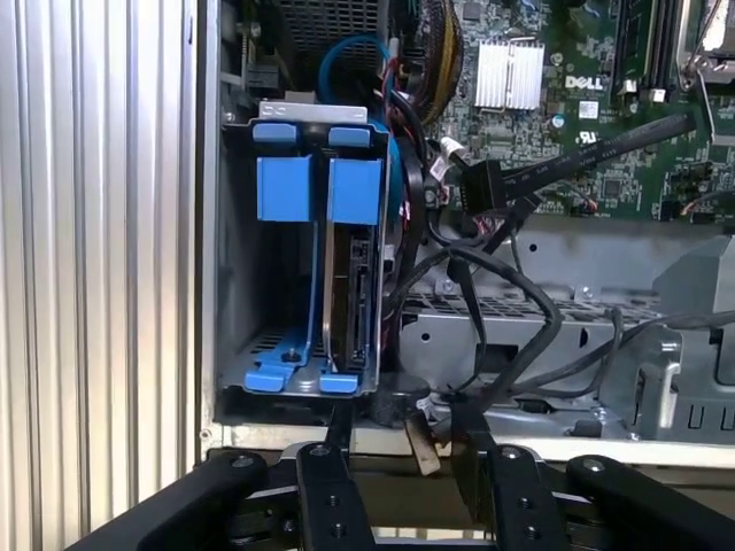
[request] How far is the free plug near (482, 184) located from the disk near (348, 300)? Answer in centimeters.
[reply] Around 8.9 cm.
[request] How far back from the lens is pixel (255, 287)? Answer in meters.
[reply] That's 0.257 m.
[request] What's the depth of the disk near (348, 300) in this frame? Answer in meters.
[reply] I'd estimate 0.198 m.
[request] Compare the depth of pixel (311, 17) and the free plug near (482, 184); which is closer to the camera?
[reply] The free plug near (482, 184) is the nearer one.
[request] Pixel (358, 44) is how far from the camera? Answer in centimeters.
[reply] Its depth is about 23.3 cm.
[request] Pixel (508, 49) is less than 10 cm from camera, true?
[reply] No
